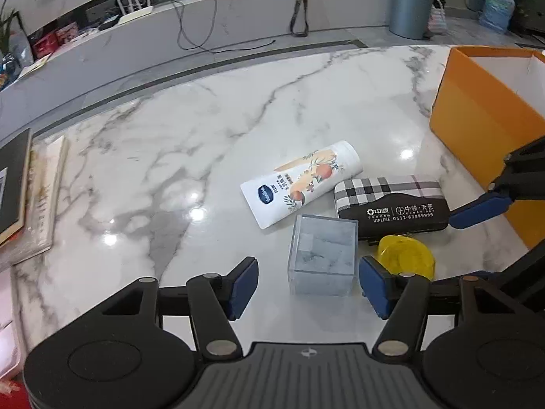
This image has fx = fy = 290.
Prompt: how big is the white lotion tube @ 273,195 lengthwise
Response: ~4.5 in.

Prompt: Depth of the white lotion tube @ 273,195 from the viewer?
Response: ~10.8 in.

